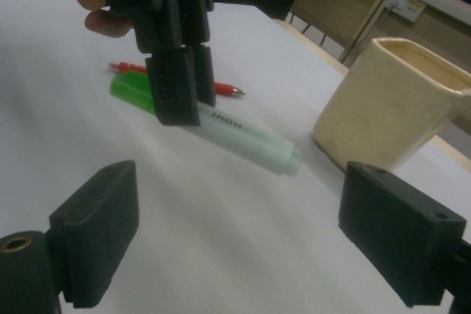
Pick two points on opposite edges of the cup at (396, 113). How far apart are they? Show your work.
Physical size ~ 8.6 cm
Opposite edges: (346, 76), (429, 138)
Size in the image = sqrt((429 - 346)**2 + (138 - 76)**2) = 104 px
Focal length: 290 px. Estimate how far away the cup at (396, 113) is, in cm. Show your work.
Distance from the camera = focal length * physical size / size in the image = 290 * 8.6 / 104 = 24.0 cm
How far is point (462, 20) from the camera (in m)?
1.140
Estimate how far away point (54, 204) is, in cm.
18.0
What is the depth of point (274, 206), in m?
0.230
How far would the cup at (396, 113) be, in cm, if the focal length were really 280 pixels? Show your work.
Distance from the camera = focal length * physical size / size in the image = 280 * 8.6 / 104 = 23.2 cm
